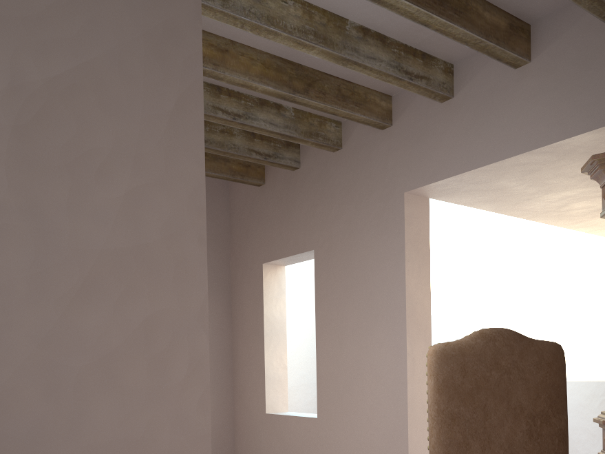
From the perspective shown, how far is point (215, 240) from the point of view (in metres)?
6.03

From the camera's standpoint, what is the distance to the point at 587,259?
243 inches

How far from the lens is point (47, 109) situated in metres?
0.76

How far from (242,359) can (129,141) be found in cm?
509

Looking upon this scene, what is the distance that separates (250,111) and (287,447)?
2606mm

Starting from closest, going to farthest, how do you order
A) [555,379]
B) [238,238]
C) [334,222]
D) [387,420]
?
[555,379]
[387,420]
[334,222]
[238,238]

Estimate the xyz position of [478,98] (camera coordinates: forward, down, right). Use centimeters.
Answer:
(382, -72, 102)

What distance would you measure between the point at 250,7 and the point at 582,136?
1725mm

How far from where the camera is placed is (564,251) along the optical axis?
6.39 metres

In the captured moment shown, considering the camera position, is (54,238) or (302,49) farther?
(302,49)

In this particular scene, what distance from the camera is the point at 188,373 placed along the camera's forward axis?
0.79 m

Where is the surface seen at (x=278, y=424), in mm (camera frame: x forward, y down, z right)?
(5129, 1647, -217)

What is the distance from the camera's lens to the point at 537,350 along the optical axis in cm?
208

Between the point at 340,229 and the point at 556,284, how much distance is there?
2936 millimetres

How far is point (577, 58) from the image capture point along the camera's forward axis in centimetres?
332

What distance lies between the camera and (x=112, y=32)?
0.83 metres

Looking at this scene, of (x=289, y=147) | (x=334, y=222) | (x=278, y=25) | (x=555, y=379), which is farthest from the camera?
(x=289, y=147)

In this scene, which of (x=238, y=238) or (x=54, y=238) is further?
(x=238, y=238)

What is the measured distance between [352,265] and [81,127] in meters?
3.85

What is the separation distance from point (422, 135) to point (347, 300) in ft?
4.08

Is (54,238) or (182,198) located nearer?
(54,238)

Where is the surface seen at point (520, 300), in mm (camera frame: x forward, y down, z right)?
(6727, 776, 2387)

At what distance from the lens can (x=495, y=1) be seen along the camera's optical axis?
11.1ft
